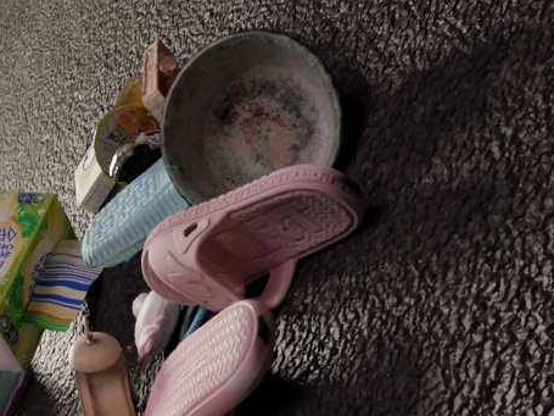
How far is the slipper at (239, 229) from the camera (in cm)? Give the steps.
Edge pixels: (152, 290), (364, 201)
Actual span parallel to the image plane ≈ 18.0 cm
Span in the image = sqrt((364 - 152)^2 + (290 - 201)^2) = 230 px
Focal length ≈ 1120 px
Distance = focal length * actual span / span in the image = 1120 * 18.0 / 230 = 87.7 cm
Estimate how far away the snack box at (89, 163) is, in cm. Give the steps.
Edge pixels: (129, 80), (86, 212)
Actual span parallel to the image plane ≈ 16.6 cm
Span in the image = sqrt((129 - 86)^2 + (212 - 80)^2) = 139 px
Distance = focal length * actual span / span in the image = 1120 * 16.6 / 139 = 133.8 cm
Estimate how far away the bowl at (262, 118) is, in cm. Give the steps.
Edge pixels: (162, 118), (342, 118)
Actual span parallel to the image plane ≈ 14.6 cm
Span in the image = 342 - 162 = 180 px
Distance = focal length * actual span / span in the image = 1120 * 14.6 / 180 = 90.8 cm
